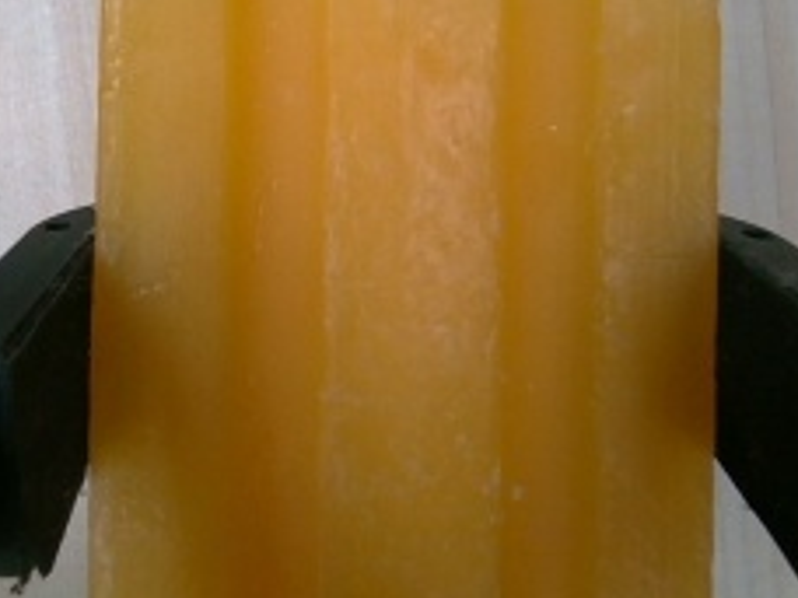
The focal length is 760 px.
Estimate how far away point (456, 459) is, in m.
0.076
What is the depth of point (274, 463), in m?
0.076
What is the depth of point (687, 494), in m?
0.076
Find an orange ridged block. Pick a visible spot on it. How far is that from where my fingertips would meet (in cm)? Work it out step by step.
Where the fingertips would meet: at (377, 236), depth: about 11.2 cm
Orange ridged block: at (411, 229), depth: about 7.7 cm
Forward = object depth - fingertip depth = 7.7 - 11.2 = -3.5 cm
Right of the fingertips: about 0.1 cm
Down from the fingertips: about -0.3 cm
Straight-line distance = sqrt(forward^2 + right^2 + down^2) = sqrt((-3.5)^2 + 0.1^2 + (-0.3)^2) = 3.5 cm
